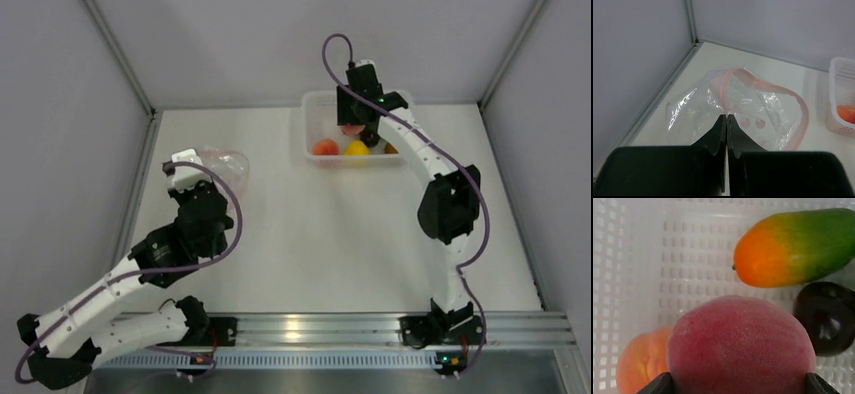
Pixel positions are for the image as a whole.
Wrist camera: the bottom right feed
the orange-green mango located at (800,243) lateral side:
right
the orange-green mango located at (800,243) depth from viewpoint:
25 centimetres
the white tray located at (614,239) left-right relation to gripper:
left
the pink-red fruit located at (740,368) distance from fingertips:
2 centimetres
